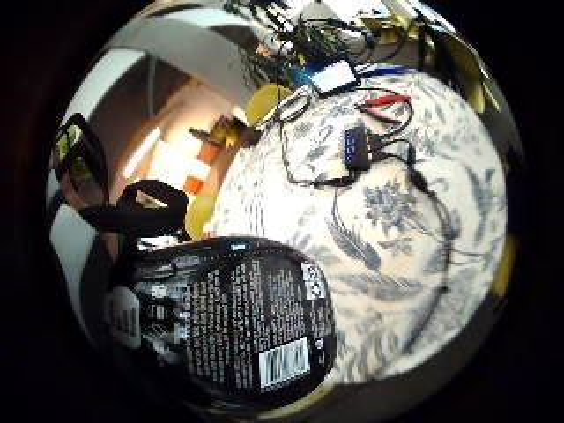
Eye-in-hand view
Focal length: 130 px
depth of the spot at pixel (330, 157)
243 mm.
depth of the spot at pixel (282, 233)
292 mm.
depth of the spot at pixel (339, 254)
180 mm.
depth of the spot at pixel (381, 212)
150 mm.
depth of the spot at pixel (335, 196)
212 mm.
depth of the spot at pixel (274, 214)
333 mm.
